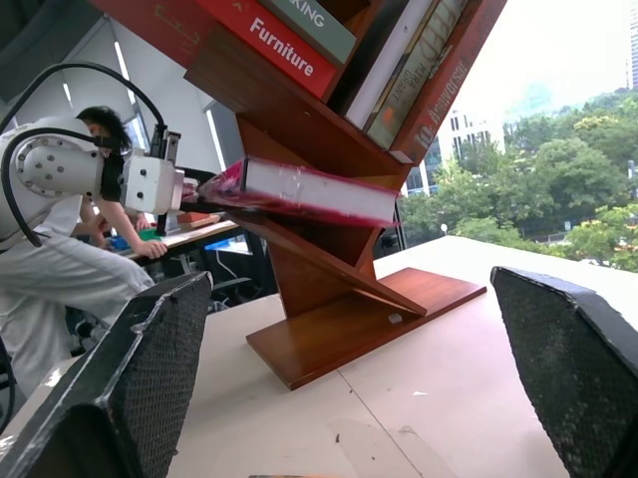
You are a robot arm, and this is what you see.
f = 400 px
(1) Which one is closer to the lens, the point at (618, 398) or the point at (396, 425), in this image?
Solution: the point at (618, 398)
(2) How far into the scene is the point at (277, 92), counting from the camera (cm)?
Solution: 38.6 centimetres
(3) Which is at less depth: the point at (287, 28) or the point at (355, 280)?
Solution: the point at (287, 28)
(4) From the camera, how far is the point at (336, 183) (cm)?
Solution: 33.4 centimetres
